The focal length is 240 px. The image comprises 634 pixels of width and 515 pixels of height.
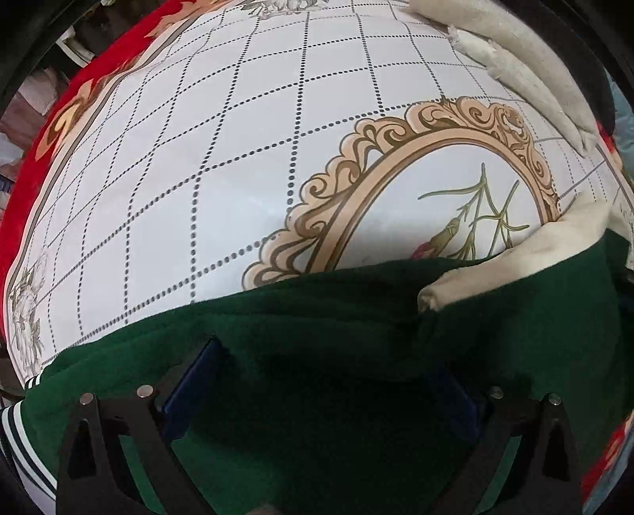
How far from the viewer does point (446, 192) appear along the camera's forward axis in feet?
0.394

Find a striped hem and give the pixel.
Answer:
(19, 428)

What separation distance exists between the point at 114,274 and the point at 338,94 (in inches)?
7.35

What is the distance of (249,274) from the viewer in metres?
0.116

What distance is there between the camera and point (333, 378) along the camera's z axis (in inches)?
4.00

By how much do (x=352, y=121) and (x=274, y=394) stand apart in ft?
0.507

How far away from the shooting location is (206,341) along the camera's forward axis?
97mm

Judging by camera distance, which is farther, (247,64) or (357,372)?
(247,64)

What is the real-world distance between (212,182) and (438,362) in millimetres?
145

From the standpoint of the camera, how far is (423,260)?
112 mm

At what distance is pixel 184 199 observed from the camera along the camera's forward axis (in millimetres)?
122

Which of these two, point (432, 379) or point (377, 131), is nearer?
point (432, 379)

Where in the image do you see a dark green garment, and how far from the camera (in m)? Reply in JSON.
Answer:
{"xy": [356, 324], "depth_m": 0.102}

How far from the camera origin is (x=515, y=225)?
117 mm

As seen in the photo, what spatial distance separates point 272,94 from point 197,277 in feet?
0.416

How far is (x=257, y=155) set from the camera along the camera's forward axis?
4.94 inches

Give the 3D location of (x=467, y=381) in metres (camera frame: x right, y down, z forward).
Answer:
(0.056, 0.043, 0.070)

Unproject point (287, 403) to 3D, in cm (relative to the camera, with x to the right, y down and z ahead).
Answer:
(-1.3, 6.3, 9.8)

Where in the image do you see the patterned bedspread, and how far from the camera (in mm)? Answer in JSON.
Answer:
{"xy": [222, 158], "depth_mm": 126}
